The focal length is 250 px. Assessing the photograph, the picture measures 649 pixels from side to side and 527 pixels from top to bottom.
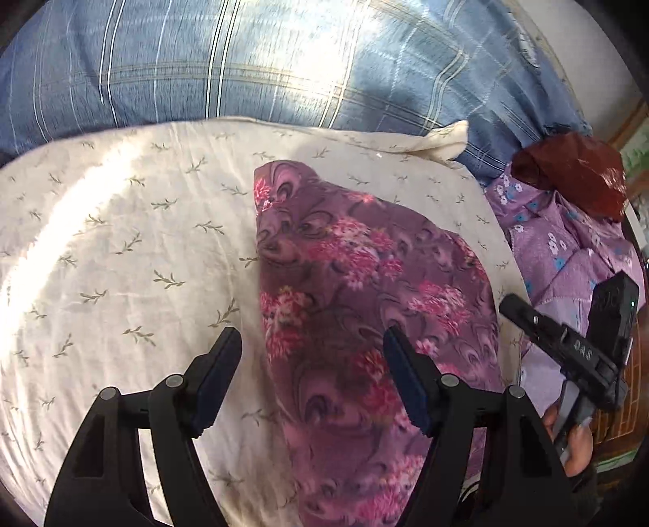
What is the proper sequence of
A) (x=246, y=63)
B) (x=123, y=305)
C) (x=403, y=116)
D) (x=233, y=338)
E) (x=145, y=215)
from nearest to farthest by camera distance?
(x=233, y=338)
(x=123, y=305)
(x=145, y=215)
(x=246, y=63)
(x=403, y=116)

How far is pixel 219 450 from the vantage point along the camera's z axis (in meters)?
0.124

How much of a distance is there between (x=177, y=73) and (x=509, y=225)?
0.607 meters

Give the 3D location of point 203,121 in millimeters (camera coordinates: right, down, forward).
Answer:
(-143, -187, 262)

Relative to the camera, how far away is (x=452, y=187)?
14.44 inches

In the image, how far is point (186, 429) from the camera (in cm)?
5.7

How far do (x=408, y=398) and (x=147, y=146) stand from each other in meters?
0.320

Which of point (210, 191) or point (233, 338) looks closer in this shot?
point (233, 338)

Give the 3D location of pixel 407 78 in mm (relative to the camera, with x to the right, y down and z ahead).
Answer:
(139, -278, 274)

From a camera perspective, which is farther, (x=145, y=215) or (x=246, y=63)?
(x=246, y=63)

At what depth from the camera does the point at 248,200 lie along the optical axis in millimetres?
219

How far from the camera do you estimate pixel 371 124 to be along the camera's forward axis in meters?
0.329

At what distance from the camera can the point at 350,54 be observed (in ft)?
0.806

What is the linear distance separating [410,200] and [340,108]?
0.555 feet

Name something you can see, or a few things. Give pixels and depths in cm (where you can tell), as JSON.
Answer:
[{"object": "cream leaf-print pillow", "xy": [121, 243], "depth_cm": 16.3}, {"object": "purple-pink floral garment", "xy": [365, 283]}, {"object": "blue plaid blanket", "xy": [243, 61], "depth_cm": 22.8}]

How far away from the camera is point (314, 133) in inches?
12.61

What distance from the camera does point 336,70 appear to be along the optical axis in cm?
26.3
